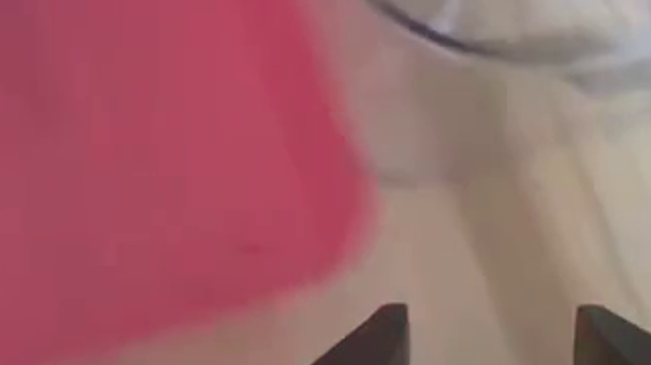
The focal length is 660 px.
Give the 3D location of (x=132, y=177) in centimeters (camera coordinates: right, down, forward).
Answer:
(-5.9, -0.1, 21.9)

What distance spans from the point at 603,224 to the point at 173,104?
0.516ft

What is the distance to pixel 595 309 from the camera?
0.315ft

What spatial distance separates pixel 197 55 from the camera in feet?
0.759

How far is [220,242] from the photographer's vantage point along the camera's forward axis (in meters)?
0.214

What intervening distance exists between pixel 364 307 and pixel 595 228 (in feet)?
0.303

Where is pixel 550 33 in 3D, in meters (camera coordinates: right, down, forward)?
(0.088, -0.058, 0.248)

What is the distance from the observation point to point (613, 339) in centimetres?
8.3

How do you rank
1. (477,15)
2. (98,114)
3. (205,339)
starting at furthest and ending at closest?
(477,15) > (98,114) > (205,339)

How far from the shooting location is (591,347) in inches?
3.58

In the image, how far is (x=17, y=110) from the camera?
0.223 meters

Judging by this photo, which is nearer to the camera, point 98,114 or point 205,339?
point 205,339

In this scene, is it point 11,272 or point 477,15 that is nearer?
point 11,272

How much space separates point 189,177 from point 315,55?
6.0 centimetres

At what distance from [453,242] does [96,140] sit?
0.120 m

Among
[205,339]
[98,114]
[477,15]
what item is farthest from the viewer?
[477,15]

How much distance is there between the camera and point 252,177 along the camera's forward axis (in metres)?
0.220

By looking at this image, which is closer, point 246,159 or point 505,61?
point 246,159

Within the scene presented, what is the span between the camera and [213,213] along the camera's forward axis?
21.6 cm

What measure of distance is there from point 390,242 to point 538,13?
4.35 inches

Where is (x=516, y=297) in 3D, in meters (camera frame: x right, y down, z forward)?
(0.067, 0.040, 0.221)

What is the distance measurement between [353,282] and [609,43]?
5.56 inches

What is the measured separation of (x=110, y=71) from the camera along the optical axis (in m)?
0.228
